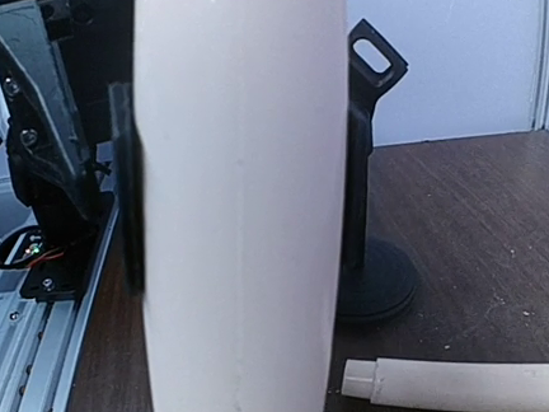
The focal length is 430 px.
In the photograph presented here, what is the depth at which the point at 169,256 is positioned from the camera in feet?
0.204

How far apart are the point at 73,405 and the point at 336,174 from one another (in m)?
0.296

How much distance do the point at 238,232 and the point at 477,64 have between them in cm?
72.0

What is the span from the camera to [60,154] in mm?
96

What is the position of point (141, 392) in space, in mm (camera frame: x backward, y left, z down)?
(-283, 94, 136)

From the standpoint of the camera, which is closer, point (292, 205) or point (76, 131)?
point (292, 205)

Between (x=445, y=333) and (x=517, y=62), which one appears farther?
(x=517, y=62)

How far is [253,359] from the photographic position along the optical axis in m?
0.062

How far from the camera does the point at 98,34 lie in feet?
0.457

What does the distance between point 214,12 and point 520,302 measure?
0.374m

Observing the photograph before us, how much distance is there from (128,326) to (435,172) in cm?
41.8

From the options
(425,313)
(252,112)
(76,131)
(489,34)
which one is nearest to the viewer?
(252,112)

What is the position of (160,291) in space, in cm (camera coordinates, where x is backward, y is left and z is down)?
(-6.4, 1.7, 1.3)

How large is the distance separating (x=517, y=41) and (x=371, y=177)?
0.402 meters

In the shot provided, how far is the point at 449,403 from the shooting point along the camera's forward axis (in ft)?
0.795

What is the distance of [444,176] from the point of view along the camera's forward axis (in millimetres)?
535

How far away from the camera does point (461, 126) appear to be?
695 mm

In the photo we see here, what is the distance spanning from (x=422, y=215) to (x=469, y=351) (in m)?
0.191

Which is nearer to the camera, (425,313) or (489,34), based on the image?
(425,313)

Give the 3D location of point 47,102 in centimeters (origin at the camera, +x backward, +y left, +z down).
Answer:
(-9.6, 5.7, -2.6)

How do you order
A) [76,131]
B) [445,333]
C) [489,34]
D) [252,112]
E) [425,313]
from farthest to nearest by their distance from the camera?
[489,34]
[425,313]
[445,333]
[76,131]
[252,112]

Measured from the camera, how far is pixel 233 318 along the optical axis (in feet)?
0.200

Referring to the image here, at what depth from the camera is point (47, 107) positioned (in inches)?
3.75
